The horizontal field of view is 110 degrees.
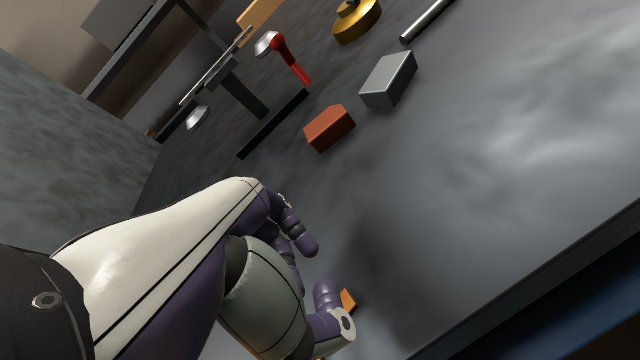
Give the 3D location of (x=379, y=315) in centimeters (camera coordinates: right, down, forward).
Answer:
(4.0, 9.1, 15.1)

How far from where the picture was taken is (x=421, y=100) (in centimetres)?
23.4

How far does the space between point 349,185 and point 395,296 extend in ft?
0.360

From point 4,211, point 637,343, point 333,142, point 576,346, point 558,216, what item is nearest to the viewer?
point 558,216

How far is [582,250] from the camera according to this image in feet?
0.410

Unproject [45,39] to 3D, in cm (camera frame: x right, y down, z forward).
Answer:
(-270.6, -138.5, 221.7)

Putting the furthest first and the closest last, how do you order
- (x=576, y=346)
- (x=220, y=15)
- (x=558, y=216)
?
(x=220, y=15), (x=576, y=346), (x=558, y=216)

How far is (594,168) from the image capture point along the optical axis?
12.6 cm

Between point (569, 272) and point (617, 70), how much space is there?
134 mm

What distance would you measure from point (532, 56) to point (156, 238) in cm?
27.7

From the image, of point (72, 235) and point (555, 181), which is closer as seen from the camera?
point (555, 181)

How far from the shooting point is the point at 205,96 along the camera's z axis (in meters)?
1.212

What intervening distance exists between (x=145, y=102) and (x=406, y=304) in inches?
137.57

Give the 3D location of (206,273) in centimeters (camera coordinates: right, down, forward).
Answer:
(-3.1, 2.5, 6.1)

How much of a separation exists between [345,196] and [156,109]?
339.2cm

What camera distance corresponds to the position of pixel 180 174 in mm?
660

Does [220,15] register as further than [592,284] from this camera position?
Yes

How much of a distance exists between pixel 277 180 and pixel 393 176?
0.565ft

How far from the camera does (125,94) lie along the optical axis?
2.661m

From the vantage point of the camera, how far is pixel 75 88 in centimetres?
248.5

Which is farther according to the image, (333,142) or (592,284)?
(333,142)

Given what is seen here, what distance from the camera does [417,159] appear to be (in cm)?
19.9

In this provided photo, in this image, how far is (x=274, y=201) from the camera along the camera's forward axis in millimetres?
148
